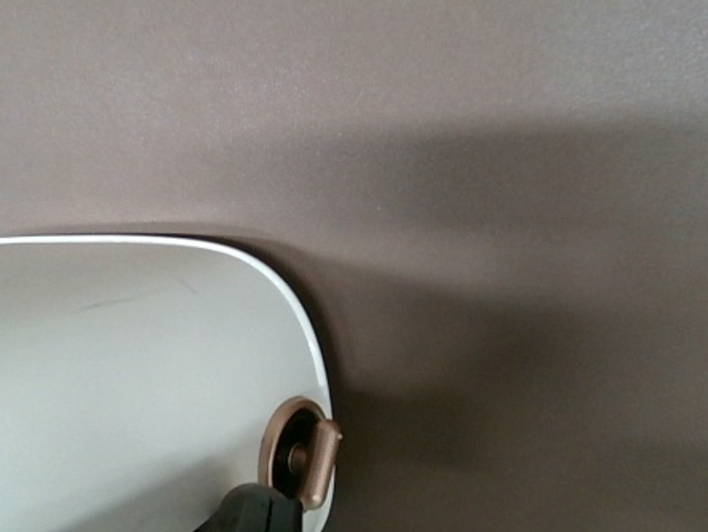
<question>What's the depth of the small round button at (307,454) in this frame in centimetres? Digits only.</question>
<answer>19.7</answer>
<question>Need to know if the point at (147,115) is further from the camera than the point at (135,310). Reply YES or NO.</question>
<answer>YES</answer>
<question>Is the point at (361,448) more in the foreground than the point at (11,80)? Reply YES or NO.</question>
<answer>YES</answer>
